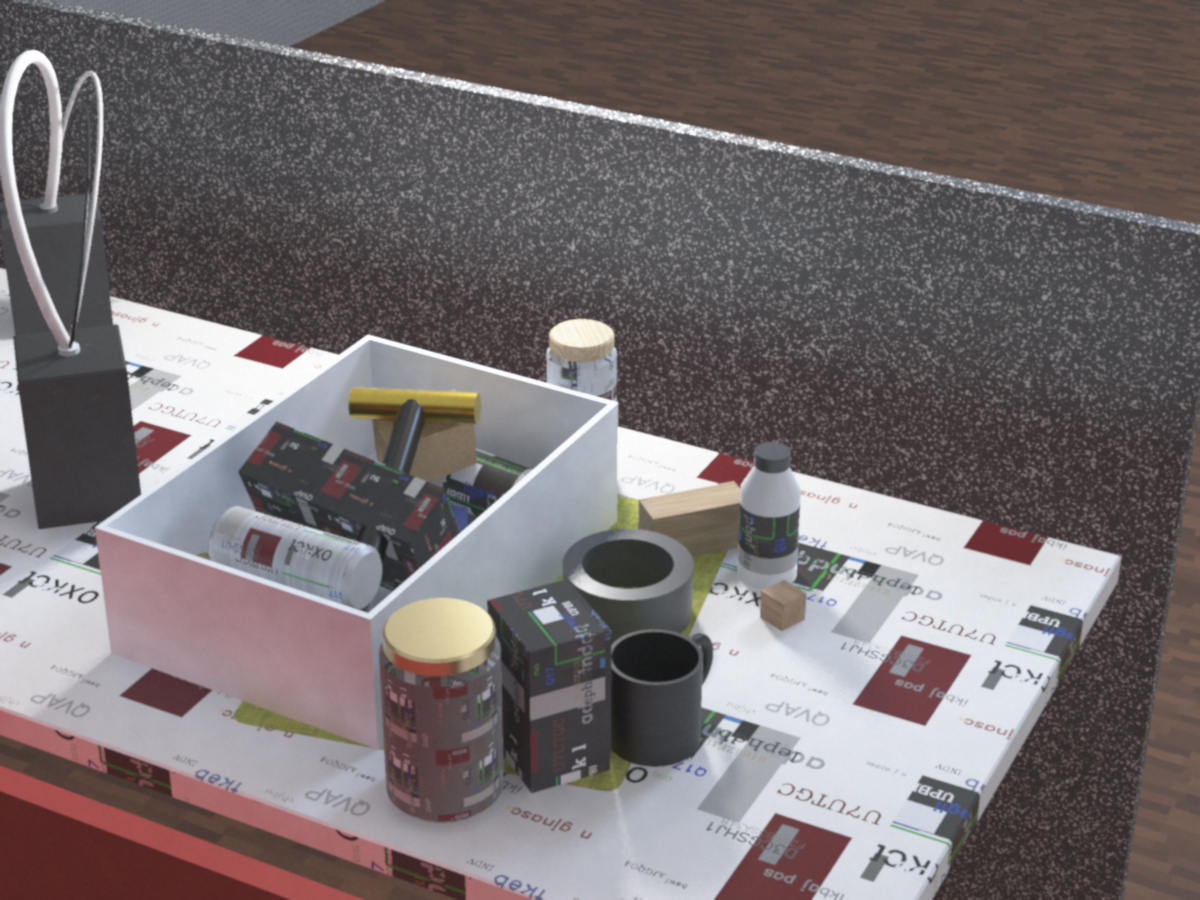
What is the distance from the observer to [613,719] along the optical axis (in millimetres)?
1715

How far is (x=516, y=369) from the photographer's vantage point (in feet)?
7.971

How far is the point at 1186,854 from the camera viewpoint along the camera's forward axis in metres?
2.786

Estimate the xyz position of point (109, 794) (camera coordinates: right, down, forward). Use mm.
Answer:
(-622, 437, 2880)

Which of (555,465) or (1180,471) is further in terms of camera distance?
(1180,471)

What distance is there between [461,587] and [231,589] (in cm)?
18.1

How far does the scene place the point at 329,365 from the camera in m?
2.018

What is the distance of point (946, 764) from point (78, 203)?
110.6 centimetres

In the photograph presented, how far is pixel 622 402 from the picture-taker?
2383 millimetres

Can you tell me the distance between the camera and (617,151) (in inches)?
88.40

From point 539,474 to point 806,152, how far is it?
19.36 inches

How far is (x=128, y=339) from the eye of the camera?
2.322 meters

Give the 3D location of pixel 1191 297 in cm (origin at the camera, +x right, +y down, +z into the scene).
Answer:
(52.9, -13.6, 203.0)

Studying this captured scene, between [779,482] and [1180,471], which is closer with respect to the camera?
[779,482]

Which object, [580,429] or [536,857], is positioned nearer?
[536,857]

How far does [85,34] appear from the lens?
2502 millimetres

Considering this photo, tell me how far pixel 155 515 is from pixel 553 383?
1.254 feet

